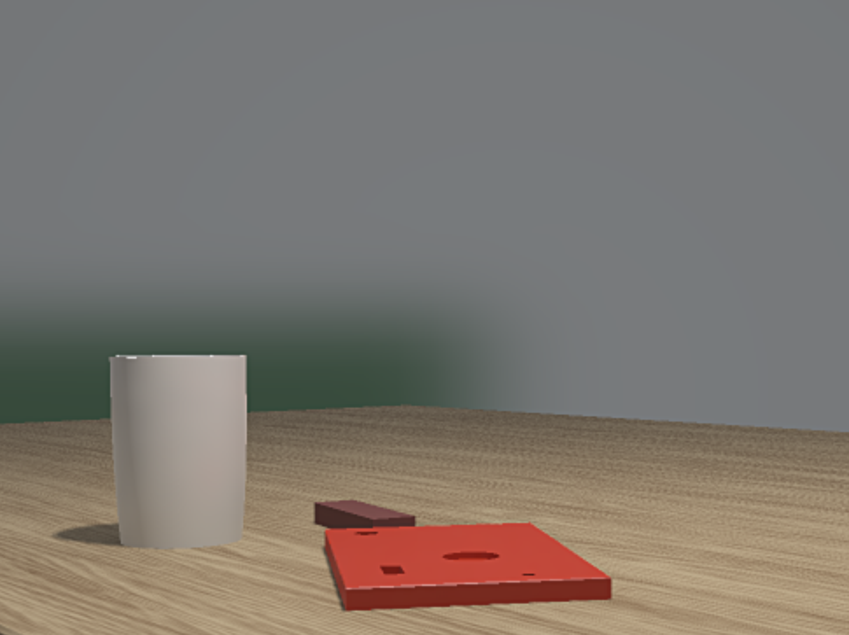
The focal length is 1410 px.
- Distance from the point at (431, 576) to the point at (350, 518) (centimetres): 19.7 cm
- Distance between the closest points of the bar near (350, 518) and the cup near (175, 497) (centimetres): 5.2 cm
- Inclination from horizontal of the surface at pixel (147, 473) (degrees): 87 deg
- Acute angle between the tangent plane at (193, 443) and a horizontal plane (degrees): 88 deg
